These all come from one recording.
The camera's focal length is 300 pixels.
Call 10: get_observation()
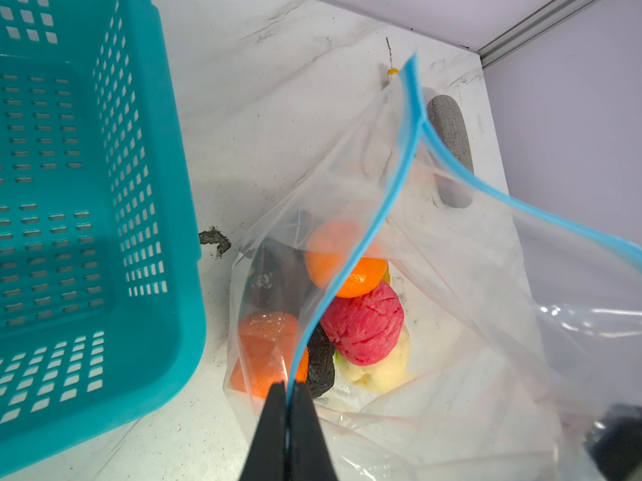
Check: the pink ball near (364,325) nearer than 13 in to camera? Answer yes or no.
yes
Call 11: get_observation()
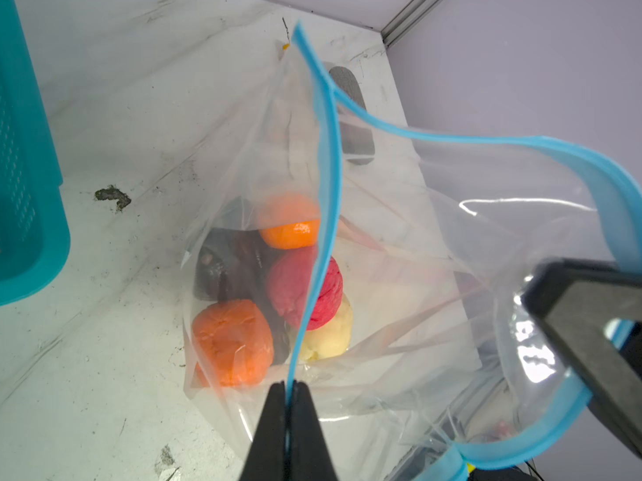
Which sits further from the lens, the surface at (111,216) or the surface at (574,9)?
It would be the surface at (574,9).
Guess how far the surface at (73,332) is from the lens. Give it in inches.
It's 9.7 in away.
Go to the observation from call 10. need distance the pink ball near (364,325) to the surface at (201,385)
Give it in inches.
Roughly 5.7 in in a straight line.
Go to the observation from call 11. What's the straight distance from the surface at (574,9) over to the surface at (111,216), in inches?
Approximately 28.5 in.
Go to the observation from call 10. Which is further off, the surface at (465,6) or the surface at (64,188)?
The surface at (465,6).
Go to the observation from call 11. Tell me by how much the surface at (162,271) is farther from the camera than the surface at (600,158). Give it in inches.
By about 7.8 in.
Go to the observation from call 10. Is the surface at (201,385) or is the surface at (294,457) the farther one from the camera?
It would be the surface at (201,385).
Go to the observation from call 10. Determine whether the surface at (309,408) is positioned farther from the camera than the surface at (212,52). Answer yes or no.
no
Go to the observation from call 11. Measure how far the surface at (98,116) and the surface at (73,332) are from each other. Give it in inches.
About 8.0 in.
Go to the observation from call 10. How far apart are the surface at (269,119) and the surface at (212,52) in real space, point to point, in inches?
approx 3.2 in
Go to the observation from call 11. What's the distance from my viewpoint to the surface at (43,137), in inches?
Looks like 6.9 in.
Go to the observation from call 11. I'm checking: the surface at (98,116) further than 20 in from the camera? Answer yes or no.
no
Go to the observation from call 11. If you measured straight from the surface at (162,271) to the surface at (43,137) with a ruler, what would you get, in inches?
Best guess: 6.2 in.
